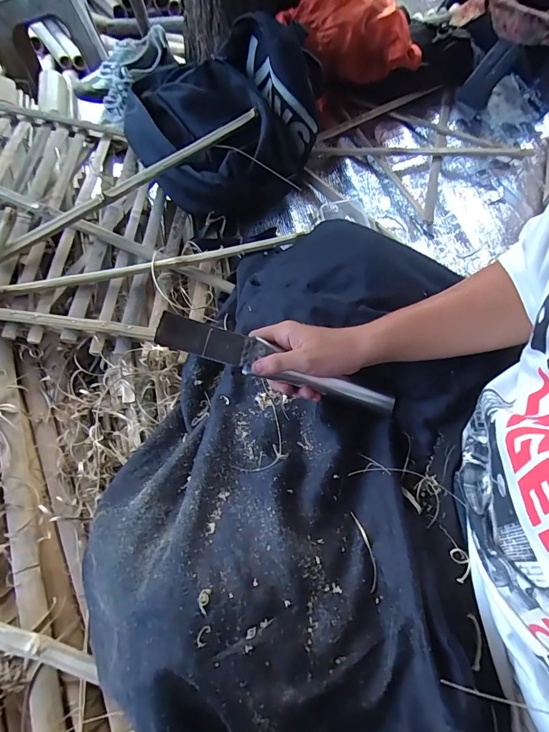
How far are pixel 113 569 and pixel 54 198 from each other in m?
0.628

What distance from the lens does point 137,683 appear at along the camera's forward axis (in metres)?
0.298

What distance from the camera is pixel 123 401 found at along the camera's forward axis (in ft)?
1.764

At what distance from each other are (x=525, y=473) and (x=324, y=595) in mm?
186

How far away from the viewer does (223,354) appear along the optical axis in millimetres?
395

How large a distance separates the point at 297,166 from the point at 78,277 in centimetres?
49.7

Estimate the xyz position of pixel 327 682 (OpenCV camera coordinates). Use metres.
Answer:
(0.041, 0.243, 0.296)

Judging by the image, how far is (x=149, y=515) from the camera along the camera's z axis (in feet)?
1.303

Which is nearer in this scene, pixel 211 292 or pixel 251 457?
pixel 251 457

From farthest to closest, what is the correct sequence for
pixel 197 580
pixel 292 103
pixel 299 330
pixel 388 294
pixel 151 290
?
pixel 292 103, pixel 151 290, pixel 388 294, pixel 299 330, pixel 197 580

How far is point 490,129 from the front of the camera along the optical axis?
0.930 metres

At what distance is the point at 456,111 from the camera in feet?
3.075

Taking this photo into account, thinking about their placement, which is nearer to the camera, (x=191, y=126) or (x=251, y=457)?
(x=251, y=457)

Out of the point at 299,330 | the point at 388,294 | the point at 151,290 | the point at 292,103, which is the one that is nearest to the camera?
the point at 299,330

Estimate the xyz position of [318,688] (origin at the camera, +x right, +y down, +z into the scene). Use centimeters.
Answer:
(3.4, 24.5, 29.2)

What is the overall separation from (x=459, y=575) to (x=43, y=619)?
1.438ft

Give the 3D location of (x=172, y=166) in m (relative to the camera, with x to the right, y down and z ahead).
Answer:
(-0.180, -0.352, 0.682)

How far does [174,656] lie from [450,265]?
724mm

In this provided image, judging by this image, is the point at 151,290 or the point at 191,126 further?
the point at 191,126

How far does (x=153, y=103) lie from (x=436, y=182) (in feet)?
1.965

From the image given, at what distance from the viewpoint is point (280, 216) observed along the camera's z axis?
30.38 inches

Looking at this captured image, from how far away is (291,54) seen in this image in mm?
798

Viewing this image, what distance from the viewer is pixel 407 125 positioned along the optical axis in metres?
0.908
